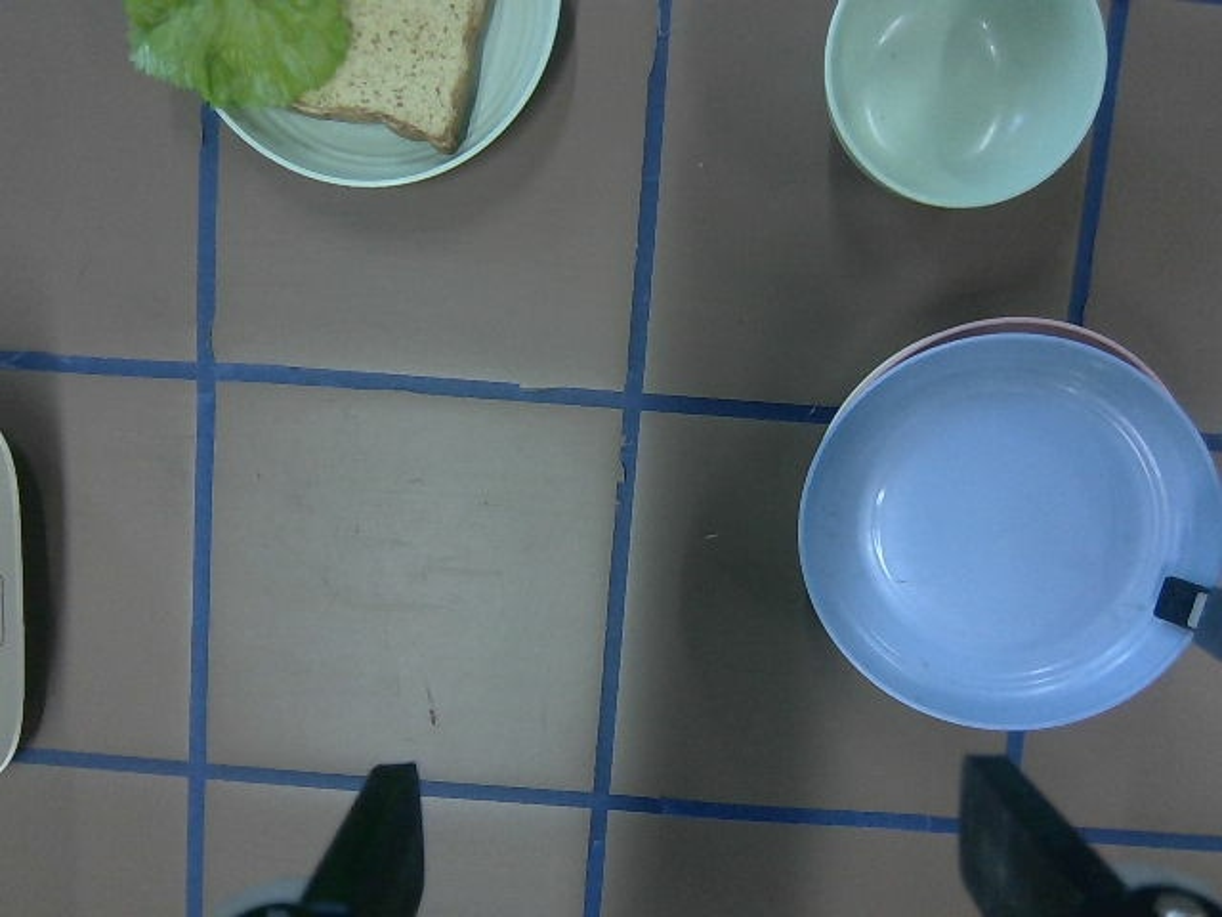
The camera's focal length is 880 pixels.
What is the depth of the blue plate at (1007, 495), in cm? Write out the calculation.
True size ≈ 21.2 cm
Edges: (1010, 335), (1010, 728)
Size in the image = 728 − 335 = 393 px
Distance from the camera = focal length × true size / size in the image = 880 × 21.2 / 393 = 47.5 cm
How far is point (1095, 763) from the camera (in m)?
0.52
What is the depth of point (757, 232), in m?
0.49
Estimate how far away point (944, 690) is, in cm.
48.8
